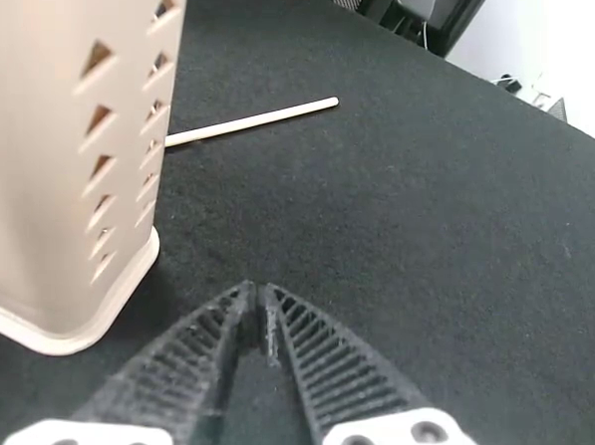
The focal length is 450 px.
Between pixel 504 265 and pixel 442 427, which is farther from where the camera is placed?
pixel 504 265

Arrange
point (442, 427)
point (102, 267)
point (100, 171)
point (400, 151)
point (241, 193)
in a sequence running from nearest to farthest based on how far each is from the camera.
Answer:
1. point (442, 427)
2. point (100, 171)
3. point (102, 267)
4. point (241, 193)
5. point (400, 151)

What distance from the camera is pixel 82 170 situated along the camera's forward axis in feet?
0.34

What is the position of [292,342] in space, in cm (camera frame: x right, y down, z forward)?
(-0.1, 2.8, 10.4)

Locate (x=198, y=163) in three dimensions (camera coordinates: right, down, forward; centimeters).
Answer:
(-5.3, -3.2, 24.2)

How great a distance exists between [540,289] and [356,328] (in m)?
0.12

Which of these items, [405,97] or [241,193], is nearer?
[241,193]

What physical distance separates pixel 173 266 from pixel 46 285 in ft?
0.24

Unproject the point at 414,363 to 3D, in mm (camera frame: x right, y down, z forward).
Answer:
(53, 65, 210)

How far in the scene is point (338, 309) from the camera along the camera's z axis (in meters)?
0.21

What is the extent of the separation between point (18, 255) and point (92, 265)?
25mm

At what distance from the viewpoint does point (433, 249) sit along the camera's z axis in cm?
25.5

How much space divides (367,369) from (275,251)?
0.431 feet

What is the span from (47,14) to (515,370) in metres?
0.24

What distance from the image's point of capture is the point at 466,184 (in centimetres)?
29.9

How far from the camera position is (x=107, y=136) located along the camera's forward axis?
107 millimetres

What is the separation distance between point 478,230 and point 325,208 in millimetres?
98

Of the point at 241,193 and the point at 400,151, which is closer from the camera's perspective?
the point at 241,193

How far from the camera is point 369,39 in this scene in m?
0.38

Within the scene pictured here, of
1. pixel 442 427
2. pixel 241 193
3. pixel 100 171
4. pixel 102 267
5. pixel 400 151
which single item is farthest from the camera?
pixel 400 151

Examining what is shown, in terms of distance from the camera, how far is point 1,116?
8.2cm

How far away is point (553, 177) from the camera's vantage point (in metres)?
0.33

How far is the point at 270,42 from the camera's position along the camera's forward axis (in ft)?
1.08
